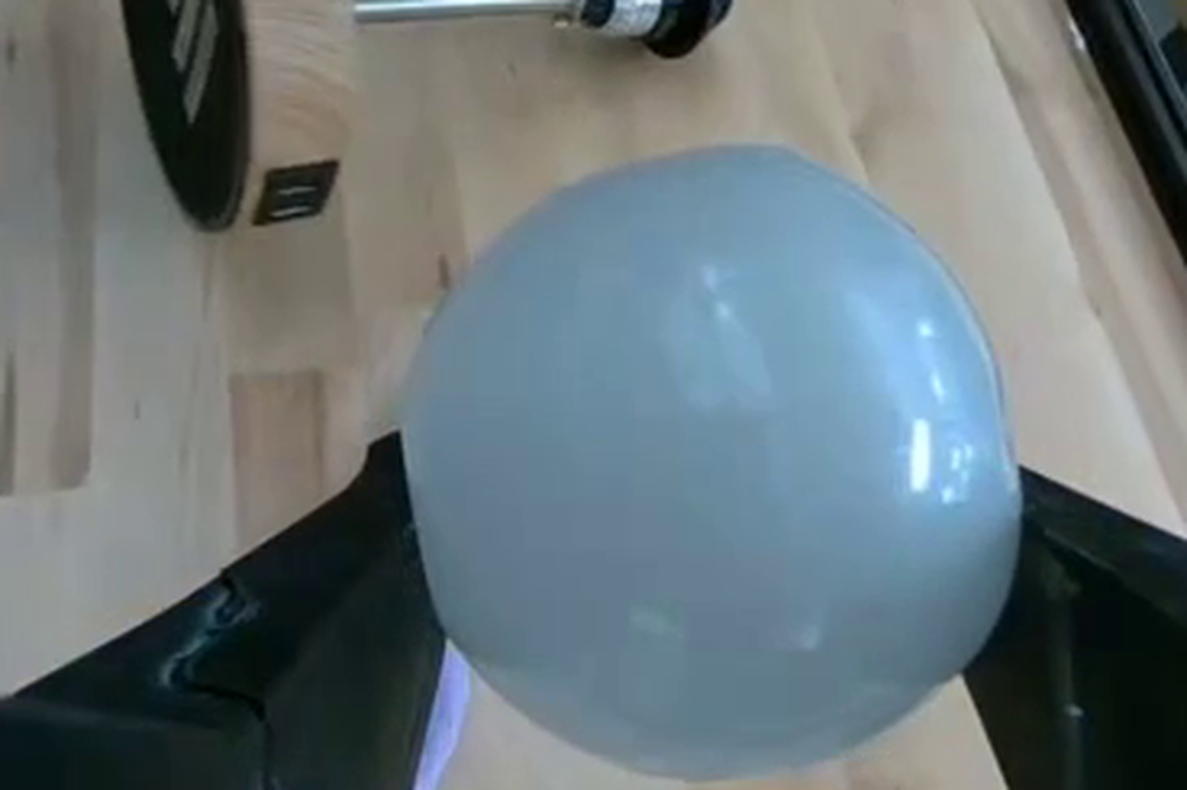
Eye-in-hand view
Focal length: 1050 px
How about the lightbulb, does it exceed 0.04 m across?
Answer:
yes
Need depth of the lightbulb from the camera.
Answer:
0.082 m from the camera.
